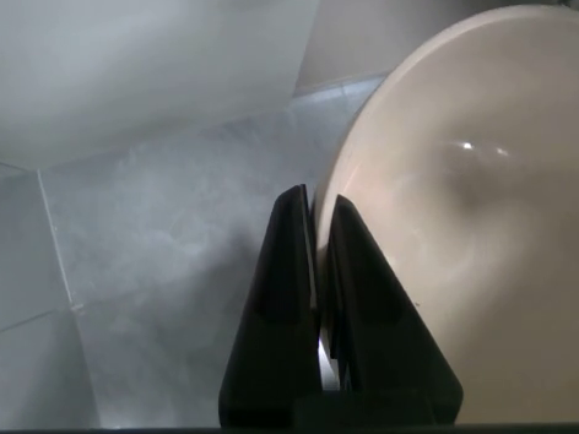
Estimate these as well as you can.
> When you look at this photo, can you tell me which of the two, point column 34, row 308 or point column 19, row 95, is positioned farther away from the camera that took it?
Point column 34, row 308
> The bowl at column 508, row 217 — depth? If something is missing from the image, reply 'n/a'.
16.3 cm
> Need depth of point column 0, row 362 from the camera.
46.7 cm
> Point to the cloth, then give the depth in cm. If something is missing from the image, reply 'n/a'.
n/a
